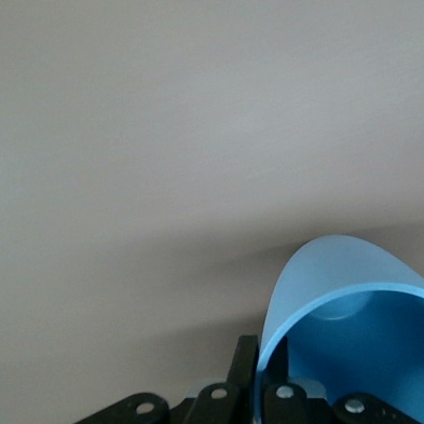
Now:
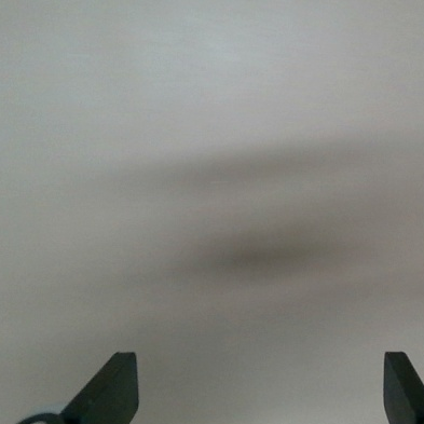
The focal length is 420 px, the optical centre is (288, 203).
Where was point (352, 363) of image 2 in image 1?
out of view
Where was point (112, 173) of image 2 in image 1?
[411, 134]
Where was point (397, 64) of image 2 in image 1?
out of view
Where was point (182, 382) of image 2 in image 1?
out of view
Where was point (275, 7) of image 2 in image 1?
out of view
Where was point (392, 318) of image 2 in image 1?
out of view
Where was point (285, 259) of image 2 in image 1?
out of view
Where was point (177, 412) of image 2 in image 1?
out of view
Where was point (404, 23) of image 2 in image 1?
out of view
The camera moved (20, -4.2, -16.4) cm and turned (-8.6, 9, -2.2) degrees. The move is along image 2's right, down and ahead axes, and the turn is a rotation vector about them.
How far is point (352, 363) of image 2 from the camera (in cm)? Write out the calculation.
Match in image 1: out of view, so can't triangulate
Depth ~ 48.7 cm
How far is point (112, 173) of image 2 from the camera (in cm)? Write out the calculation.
Match in image 1: (411, 134)
Lens distortion: small
Corrected for the turn = (411, 134) rotated by (8.6, -9, 2.2) degrees = (349, 74)
Parallax in x = 349 - 112 = 237 px
Pixels from centre = 349 - 288 = 61 px
Depth = (focal length * move right - pixels from centre * move ahead) / parallax = (420 * 20 - 61 * (-16.4)) / 237 = (8400 - (-1000.4)) / 237 = 9400.4 / 237 = 39.7 cm
